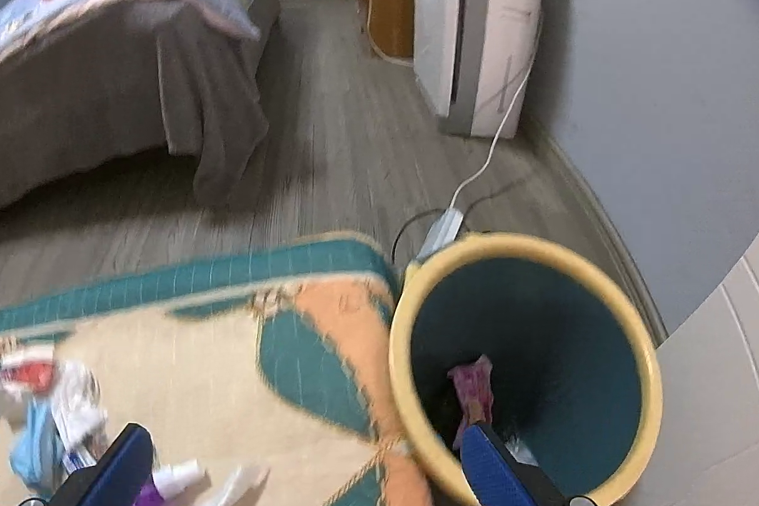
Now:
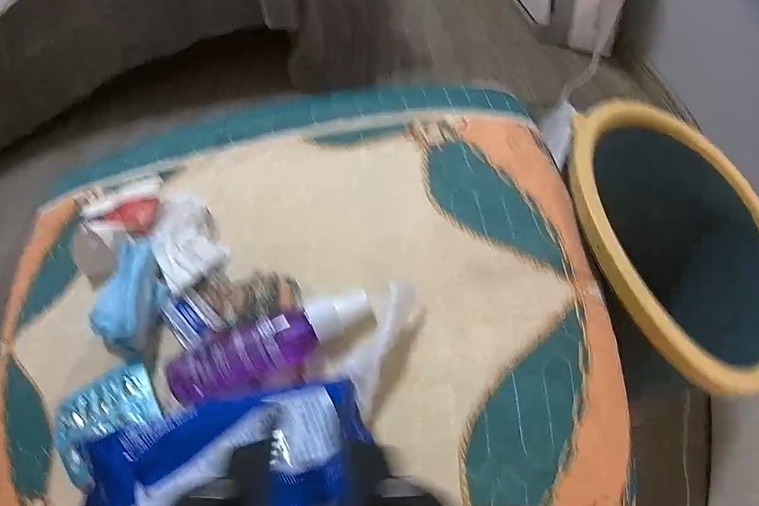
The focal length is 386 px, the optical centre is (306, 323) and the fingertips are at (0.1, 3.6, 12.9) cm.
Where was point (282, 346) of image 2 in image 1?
[138, 501]
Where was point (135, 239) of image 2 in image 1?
[38, 399]
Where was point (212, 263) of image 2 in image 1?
[94, 425]
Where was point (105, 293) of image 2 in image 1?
[19, 440]
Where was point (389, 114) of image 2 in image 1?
[235, 287]
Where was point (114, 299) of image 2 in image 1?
[25, 449]
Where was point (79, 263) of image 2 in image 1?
out of view
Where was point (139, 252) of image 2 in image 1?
[41, 410]
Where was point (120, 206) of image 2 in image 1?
[27, 365]
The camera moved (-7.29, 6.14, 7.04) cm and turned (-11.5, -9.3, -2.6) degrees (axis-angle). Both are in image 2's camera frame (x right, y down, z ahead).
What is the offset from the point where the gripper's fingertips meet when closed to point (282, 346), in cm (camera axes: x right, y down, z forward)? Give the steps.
In image 1: (138, 501)
Lens distortion: too large to triangulate
Estimated depth ≈ 20.9 cm
Right of the camera = (x − centre x) × depth ÷ focal length = (282 − 306) × 20.9 ÷ 386 = -1.3 cm
Down from the camera = (y − centre y) × depth ÷ focal length = (346 − 323) × 20.9 ÷ 386 = 1.2 cm
Offset = (right, down, depth) − fingertips = (-1.3, 1.2, 20.9) − (0.1, 3.6, 12.9) = (-1.4, -2.4, 8.0) cm
Between the fingers? no
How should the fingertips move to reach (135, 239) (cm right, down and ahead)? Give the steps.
In image 1: (38, 399)
Lens distortion: too large to triangulate
Estimated depth ≈ 26.6 cm
Right of the camera ≈ -12.9 cm
Down from the camera ≈ -6.4 cm
Offset = (right, down, depth) − fingertips = (-12.9, -6.4, 26.6) − (0.1, 3.6, 12.9) = (-13.0, -10.0, 13.7) cm
Between the fingers? no
